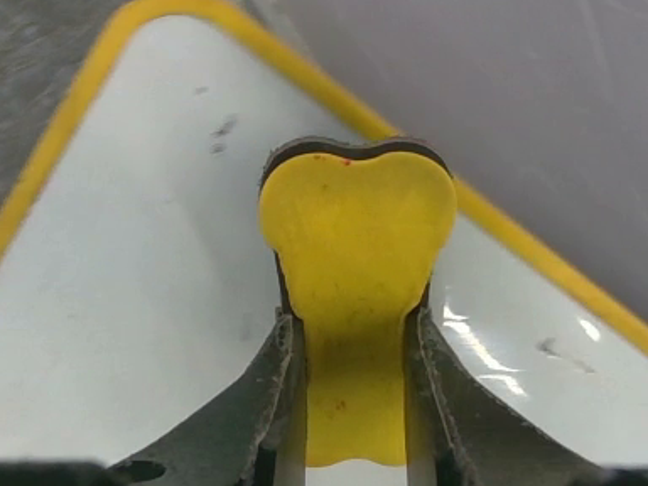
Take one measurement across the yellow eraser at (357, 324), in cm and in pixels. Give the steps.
Actual size: about 6.5 cm
Edge pixels: (357, 145), (357, 459)
Size in pixels = 459 - 145 = 314 px
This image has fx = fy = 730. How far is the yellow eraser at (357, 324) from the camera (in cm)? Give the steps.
Depth = focal length * actual size / size in pixels = 730 * 6.5 / 314 = 15.1 cm
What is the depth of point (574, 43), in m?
0.250
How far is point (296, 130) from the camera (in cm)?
17.0
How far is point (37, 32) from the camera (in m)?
0.309
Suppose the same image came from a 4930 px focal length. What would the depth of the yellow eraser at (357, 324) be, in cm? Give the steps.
Depth = focal length * actual size / size in pixels = 4930 * 6.5 / 314 = 102.1 cm
